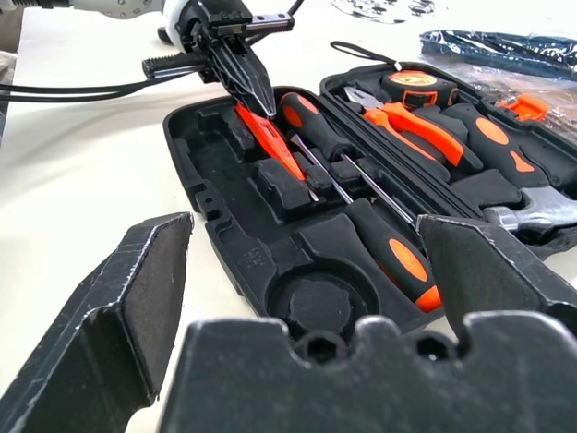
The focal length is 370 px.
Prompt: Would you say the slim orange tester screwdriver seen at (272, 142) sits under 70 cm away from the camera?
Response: Yep

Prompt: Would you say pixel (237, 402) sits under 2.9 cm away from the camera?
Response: Nope

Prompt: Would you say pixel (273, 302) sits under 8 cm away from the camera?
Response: Nope

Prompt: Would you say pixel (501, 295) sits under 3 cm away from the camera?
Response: Nope

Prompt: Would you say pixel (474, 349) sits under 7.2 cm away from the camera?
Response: Yep

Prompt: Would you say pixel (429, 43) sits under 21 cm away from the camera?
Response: Nope

